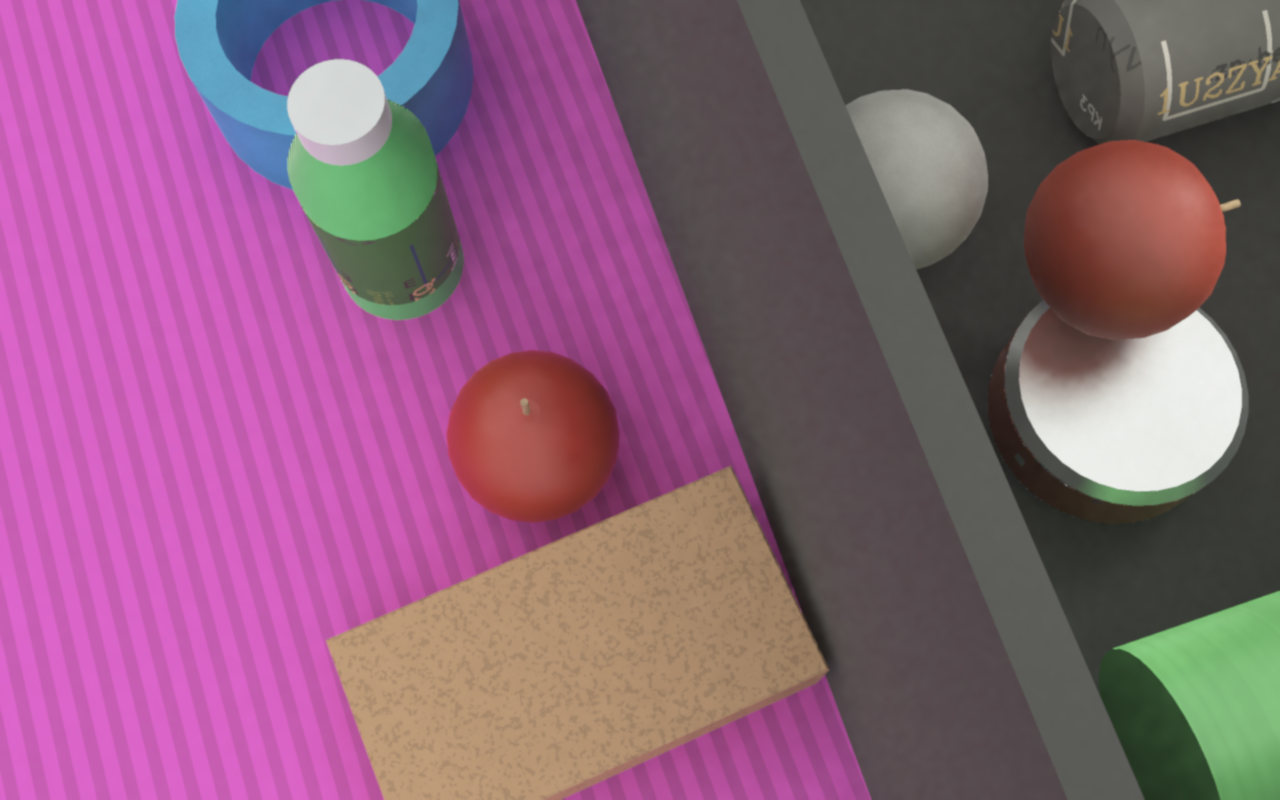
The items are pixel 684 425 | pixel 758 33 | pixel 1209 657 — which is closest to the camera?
pixel 758 33

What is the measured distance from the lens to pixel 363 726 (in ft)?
1.459

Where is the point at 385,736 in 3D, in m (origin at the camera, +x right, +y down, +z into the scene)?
(-0.082, 0.109, 0.444)

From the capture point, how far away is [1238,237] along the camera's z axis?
21.07 inches

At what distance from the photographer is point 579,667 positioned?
17.73 inches

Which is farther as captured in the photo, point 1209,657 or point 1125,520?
point 1125,520

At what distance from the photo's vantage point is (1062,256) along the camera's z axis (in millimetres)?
443

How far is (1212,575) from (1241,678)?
11.9 cm

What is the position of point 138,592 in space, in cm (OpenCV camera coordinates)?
(-18.1, 6.9, 49.6)

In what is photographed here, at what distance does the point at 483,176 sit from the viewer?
1.801ft

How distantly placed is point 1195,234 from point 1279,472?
0.125 metres

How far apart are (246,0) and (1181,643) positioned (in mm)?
412

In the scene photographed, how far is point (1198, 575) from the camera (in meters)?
0.493

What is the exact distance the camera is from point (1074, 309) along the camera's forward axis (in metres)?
0.450

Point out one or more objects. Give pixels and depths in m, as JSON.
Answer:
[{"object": "bottle", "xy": [372, 191], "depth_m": 0.442}, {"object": "box", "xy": [580, 654], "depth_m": 0.452}]

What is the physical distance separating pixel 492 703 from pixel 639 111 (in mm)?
217

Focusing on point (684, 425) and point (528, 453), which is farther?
point (684, 425)

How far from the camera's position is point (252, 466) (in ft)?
1.677
